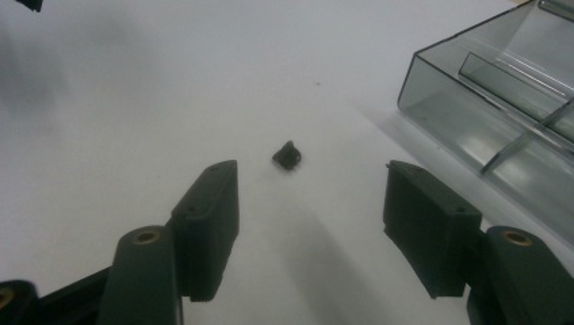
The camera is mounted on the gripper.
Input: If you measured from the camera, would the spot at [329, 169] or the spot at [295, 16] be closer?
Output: the spot at [329, 169]
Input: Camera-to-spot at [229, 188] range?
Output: about 86 mm
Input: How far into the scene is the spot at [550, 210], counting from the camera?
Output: about 139 mm
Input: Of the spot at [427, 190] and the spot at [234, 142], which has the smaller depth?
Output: the spot at [427, 190]
